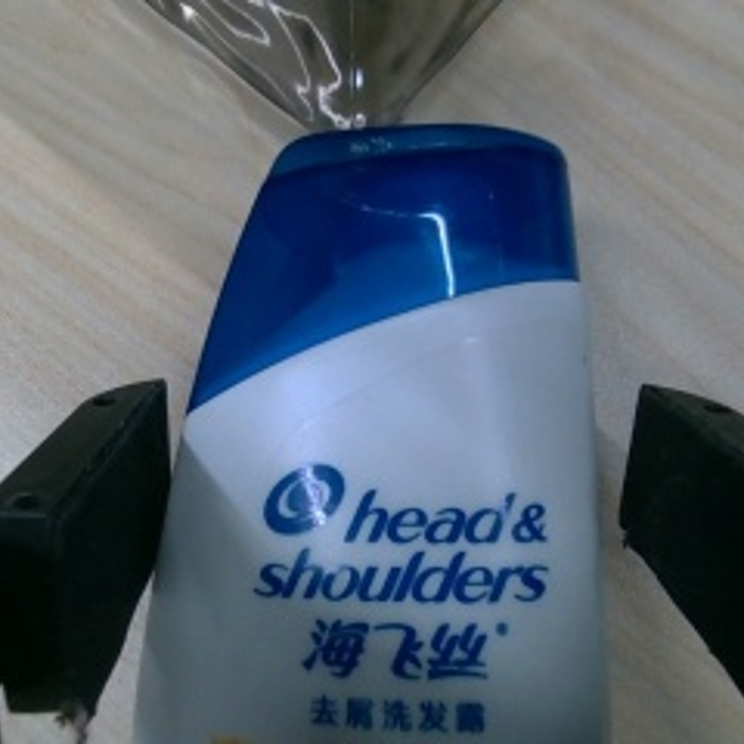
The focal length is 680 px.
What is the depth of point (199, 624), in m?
0.081
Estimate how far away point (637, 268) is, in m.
0.116
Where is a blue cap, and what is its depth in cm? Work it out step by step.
Pixel: (410, 215)
Endpoints: (226, 280), (567, 166)
Size in the image = √((567 − 226)² + (280 − 166)²) = 360 px
True size ≈ 4.8 cm
Distance = focal length × true size ÷ size in the image = 680 × 4.8 ÷ 360 = 9.1 cm
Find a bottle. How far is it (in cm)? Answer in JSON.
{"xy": [373, 609], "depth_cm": 7.4}
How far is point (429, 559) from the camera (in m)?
0.074
